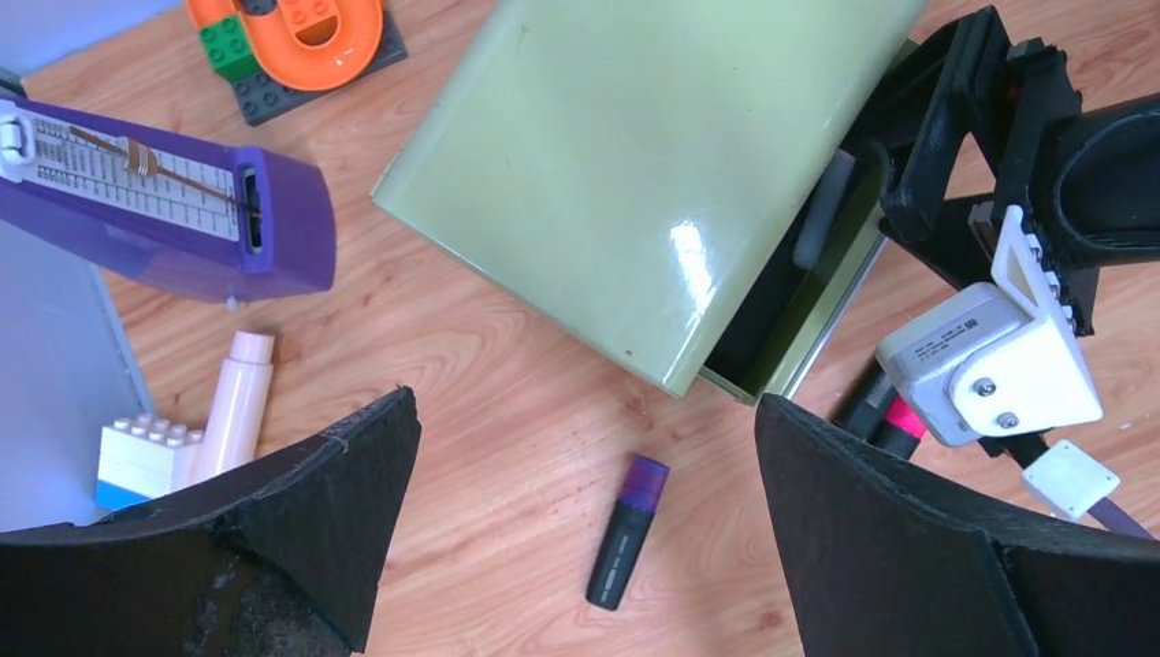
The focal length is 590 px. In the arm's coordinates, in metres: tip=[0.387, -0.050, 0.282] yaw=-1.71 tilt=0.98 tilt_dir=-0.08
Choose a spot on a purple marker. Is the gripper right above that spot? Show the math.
Purple marker: pixel (634, 509)
Spot straight below the gripper: (613, 391)
Error right in the image ≈ 0.015 m
Error up in the image ≈ -0.079 m
Image right, in the arm's axes = (cos(yaw), sin(yaw)) = (cos(-1.71), sin(-1.71)) = (-0.139, -0.990)
Image up, in the arm's axes = (-sin(yaw), cos(yaw)) = (0.990, -0.139)
Move = error right × image right + error up × image up = 0.015 × (-0.139, -0.990) + (-0.079) × (0.990, -0.139) = (-0.080, -0.004) m
Target = tip + move = (0.387, -0.050) + (-0.080, -0.004) = (0.307, -0.054) m
Distance to move = √((-0.080)² + (-0.004)²) = 0.080 m
Lined up (within 0.02 m)? 0.080 ≥ 0.02, so no
